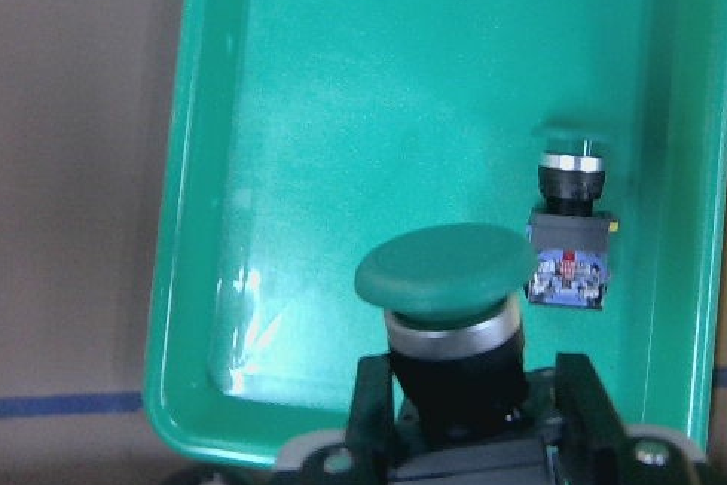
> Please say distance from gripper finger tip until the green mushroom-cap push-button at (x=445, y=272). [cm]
4 centimetres
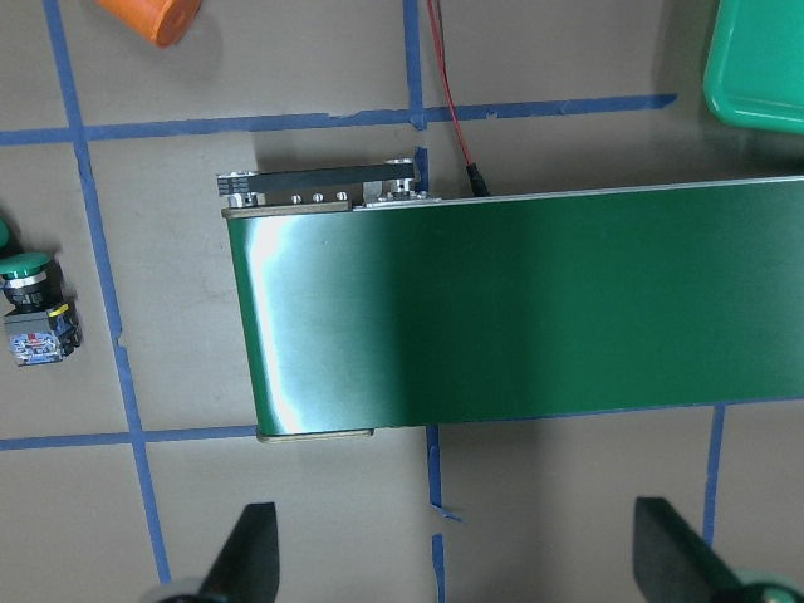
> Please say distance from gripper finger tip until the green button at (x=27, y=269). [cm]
38 centimetres
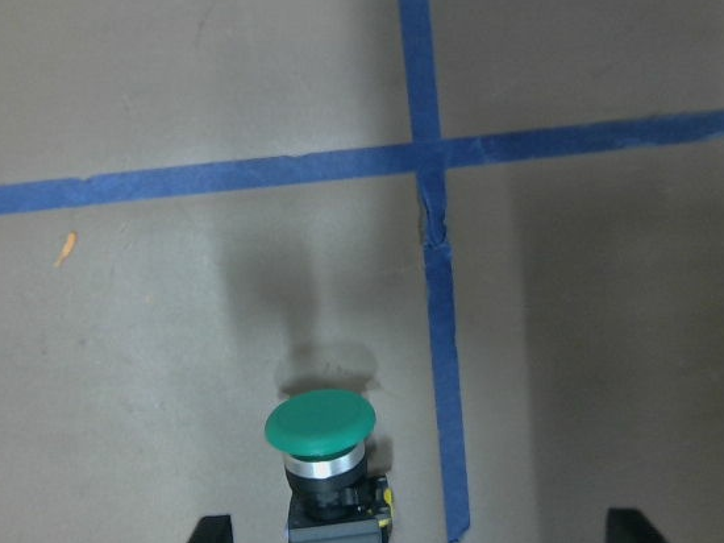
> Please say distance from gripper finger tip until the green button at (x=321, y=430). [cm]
5 centimetres
